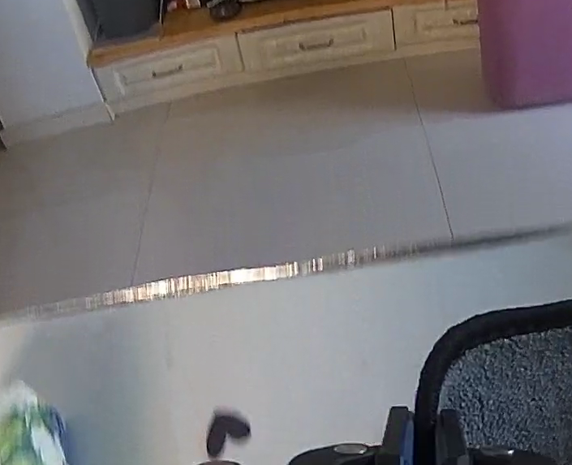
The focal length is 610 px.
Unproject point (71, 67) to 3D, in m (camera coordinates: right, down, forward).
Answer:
(-0.722, -0.537, 1.861)

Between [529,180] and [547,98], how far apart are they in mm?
331

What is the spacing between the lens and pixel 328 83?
184.9 cm

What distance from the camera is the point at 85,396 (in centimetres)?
37.2

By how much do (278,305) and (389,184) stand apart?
1152 millimetres

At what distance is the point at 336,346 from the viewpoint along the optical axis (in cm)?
35.6

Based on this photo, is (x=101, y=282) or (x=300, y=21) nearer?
(x=101, y=282)

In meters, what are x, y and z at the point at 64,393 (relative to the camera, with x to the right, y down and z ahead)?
(-0.152, 0.102, 0.378)

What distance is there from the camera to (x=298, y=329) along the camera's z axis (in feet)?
1.214

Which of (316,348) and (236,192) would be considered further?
(236,192)

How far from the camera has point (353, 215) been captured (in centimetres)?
145.2

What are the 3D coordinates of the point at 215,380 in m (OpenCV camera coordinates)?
(-0.045, 0.088, 0.359)

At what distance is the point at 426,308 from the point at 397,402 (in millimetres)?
66

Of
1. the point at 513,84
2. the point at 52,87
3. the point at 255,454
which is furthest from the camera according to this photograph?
the point at 52,87

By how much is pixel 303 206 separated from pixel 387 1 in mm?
699

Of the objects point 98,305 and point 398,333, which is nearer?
point 398,333

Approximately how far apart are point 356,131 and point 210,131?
448 millimetres

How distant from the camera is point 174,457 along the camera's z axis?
329mm

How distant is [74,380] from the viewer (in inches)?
15.06

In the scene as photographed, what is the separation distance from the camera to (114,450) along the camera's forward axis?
34.1 centimetres

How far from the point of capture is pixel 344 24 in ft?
5.770

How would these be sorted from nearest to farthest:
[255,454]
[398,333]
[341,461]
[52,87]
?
[341,461] → [255,454] → [398,333] → [52,87]

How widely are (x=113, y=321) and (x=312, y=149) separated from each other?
1.288 meters
